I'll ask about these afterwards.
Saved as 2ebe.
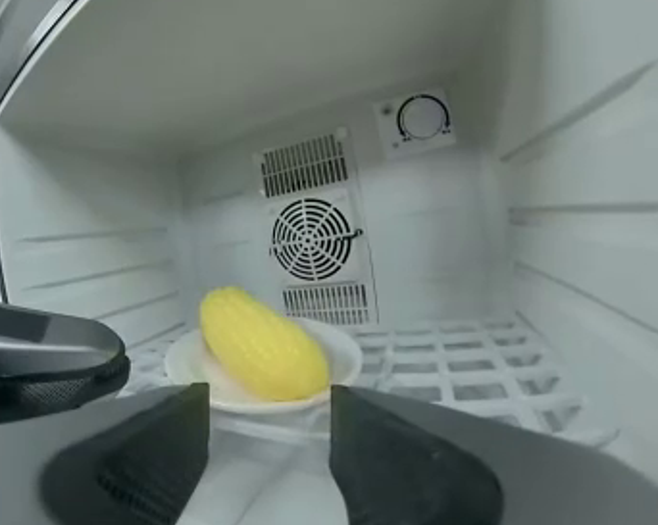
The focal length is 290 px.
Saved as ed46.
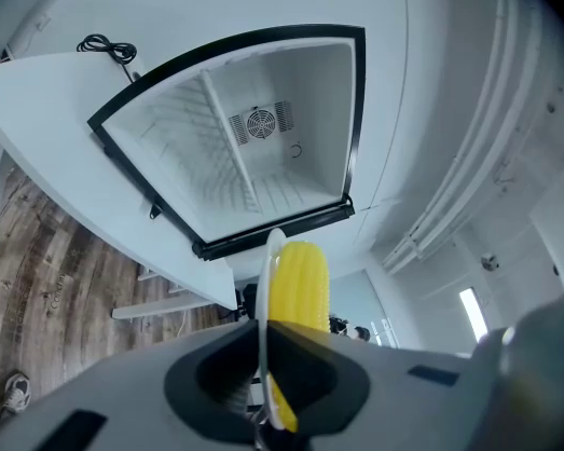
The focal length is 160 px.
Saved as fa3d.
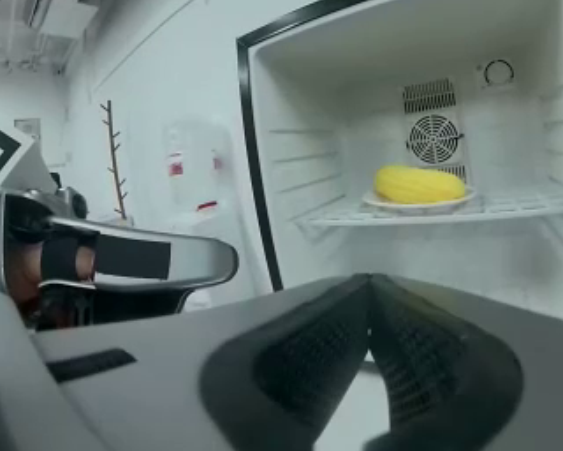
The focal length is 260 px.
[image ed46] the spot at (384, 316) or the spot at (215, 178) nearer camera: spot at (215, 178)
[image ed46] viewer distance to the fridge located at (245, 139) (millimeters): 460
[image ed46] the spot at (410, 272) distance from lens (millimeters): 2566
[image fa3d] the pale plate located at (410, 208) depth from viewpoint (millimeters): 270
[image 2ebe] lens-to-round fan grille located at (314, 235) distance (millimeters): 287
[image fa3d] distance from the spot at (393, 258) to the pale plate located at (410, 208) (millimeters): 238
